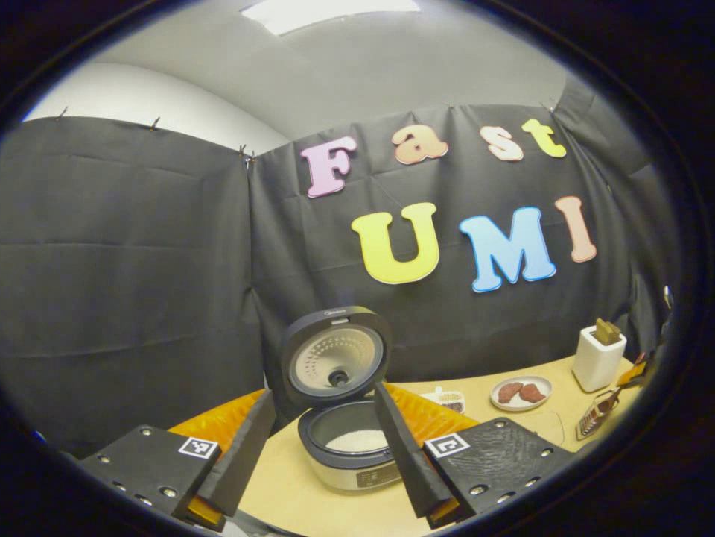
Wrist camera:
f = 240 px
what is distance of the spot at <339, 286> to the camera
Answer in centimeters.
103 cm.
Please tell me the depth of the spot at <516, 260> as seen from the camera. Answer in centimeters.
79 cm.
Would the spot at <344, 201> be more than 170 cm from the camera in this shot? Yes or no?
No.
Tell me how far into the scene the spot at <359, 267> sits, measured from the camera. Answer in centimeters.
101 cm.
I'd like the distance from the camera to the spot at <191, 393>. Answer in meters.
0.65 m.
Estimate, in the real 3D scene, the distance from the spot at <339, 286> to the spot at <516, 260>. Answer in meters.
0.76 m.
